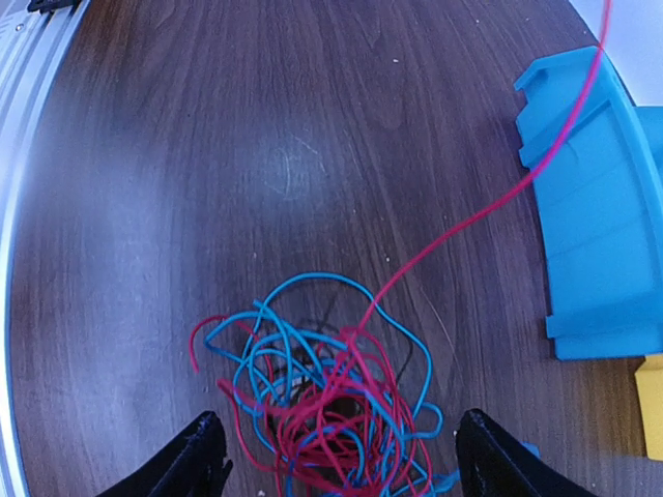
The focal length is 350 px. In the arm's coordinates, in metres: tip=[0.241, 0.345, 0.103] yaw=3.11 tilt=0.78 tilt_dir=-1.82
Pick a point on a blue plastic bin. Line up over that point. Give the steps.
Blue plastic bin: pixel (599, 192)
Where the gripper would land: (308, 404)
Offset right in the picture ≈ 0.177 m
Offset up in the picture ≈ 0.112 m
Picture right, in the arm's axes = (cos(yaw), sin(yaw)) = (cos(3.11), sin(3.11)) = (-1.000, 0.032)
Picture up, in the arm's axes = (-sin(yaw), cos(yaw)) = (-0.032, -1.000)
Move = offset right * picture right + offset up * picture up = 0.177 * (-1.000, 0.032) + 0.112 * (-0.032, -1.000) = (-0.181, -0.106) m
Goal = tip + move = (0.241, 0.345) + (-0.181, -0.106) = (0.060, 0.239) m
Distance to move = sqrt((-0.181)^2 + (-0.106)^2) = 0.210 m
Lined up to begin with (within 0.02 m)? 0.210 >= 0.02, so no
